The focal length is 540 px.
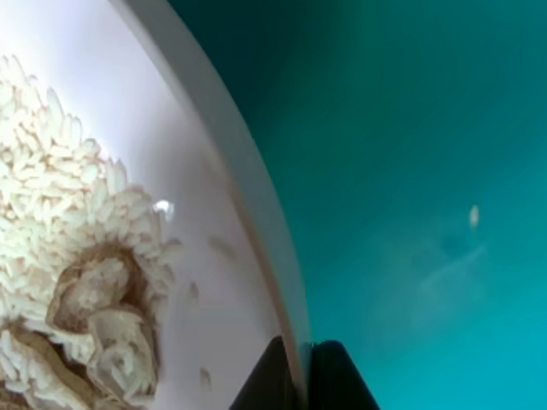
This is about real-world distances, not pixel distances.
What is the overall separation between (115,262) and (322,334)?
12.7 cm

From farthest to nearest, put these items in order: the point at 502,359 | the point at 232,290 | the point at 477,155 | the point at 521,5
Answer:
the point at 502,359 > the point at 477,155 > the point at 521,5 > the point at 232,290

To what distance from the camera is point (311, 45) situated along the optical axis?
162 mm

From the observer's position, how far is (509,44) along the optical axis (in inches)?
5.73

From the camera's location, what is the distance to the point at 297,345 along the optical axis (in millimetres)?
85

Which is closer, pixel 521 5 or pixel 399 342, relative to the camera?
pixel 521 5

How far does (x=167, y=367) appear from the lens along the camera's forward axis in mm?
107

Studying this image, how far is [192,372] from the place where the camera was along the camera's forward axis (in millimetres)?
107

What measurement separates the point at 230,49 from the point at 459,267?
0.10m

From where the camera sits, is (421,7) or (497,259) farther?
(497,259)

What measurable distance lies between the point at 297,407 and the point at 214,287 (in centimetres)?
2.7

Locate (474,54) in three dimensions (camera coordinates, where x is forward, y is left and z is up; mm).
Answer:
(150, -58, 43)

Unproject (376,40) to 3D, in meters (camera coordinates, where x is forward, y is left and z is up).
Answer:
(0.156, -0.030, 0.048)

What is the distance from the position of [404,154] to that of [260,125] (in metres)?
0.05

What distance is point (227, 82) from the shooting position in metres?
0.17

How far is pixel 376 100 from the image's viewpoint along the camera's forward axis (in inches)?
6.45

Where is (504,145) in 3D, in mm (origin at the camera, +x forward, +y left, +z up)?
(159, -70, 18)

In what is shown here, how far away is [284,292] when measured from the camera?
0.08 m

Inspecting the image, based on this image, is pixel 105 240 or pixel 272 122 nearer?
pixel 105 240

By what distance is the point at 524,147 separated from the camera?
0.16 meters

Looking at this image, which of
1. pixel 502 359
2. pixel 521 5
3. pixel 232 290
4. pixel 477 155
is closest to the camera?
pixel 232 290

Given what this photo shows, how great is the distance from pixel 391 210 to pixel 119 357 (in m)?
0.10
